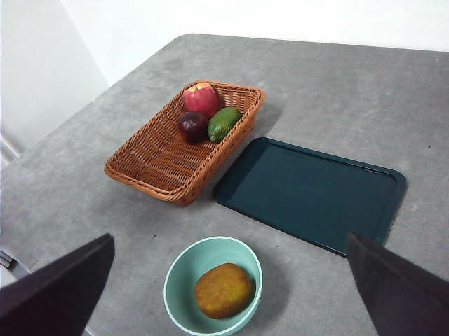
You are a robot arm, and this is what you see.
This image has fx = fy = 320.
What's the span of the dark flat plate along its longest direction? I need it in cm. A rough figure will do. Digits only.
27
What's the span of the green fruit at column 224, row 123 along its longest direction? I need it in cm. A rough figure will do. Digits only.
8
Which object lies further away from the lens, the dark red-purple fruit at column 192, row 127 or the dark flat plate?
dark red-purple fruit
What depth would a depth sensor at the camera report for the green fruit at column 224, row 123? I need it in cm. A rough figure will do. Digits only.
58
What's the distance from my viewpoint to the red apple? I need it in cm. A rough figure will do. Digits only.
62
